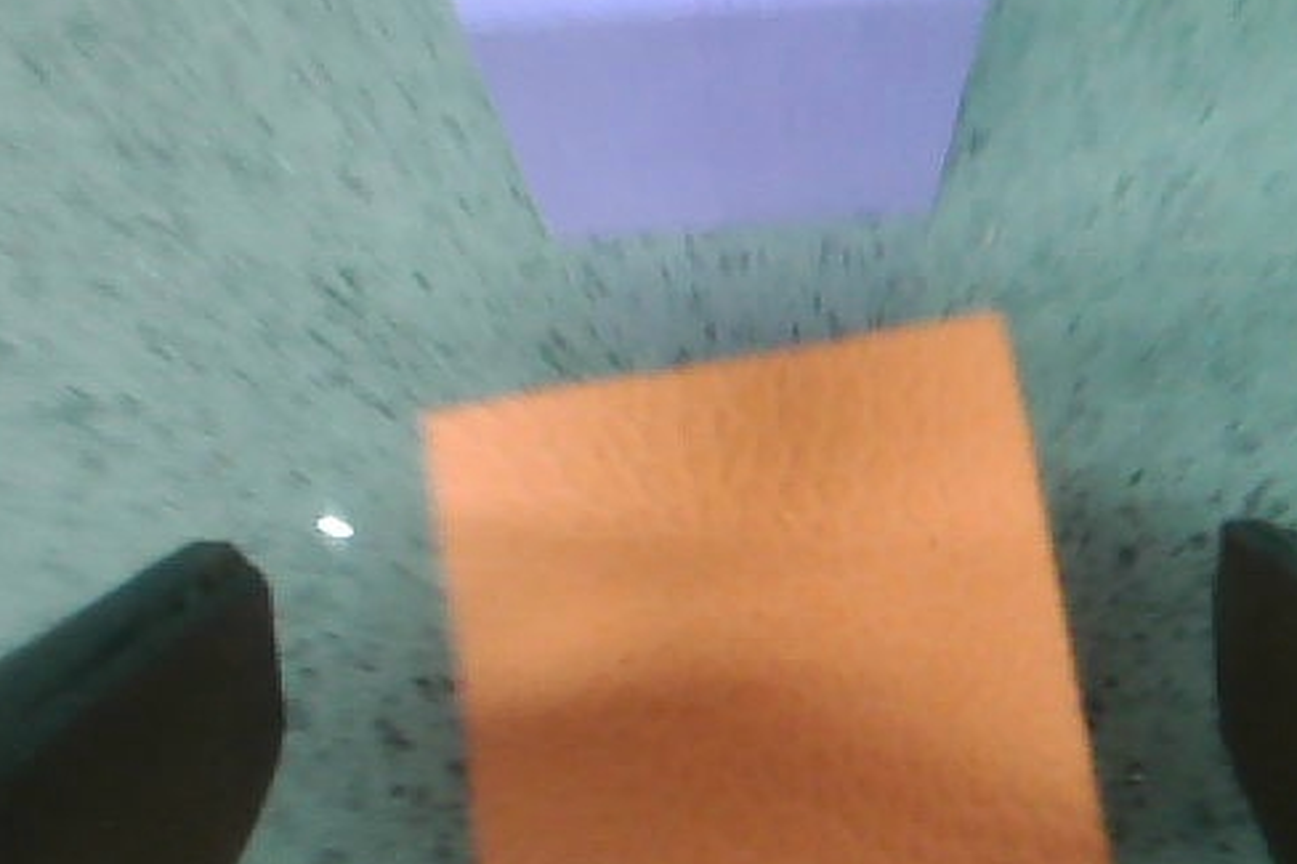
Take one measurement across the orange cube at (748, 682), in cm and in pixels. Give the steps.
Actual span ≈ 5.6 cm
Opposite edges: (469, 731), (1066, 627)
Apparent span = √((1066 − 469)² + (731 − 627)²) = 606 px
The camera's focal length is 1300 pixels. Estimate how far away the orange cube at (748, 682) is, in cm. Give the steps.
Depth = focal length × actual span / apparent span = 1300 × 5.6 / 606 = 12.0 cm
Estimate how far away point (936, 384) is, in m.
0.131
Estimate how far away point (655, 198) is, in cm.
18.9
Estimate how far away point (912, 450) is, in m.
0.128
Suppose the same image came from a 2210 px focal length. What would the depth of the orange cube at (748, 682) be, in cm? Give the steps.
Depth = focal length × actual span / apparent span = 2210 × 5.6 / 606 = 20.4 cm
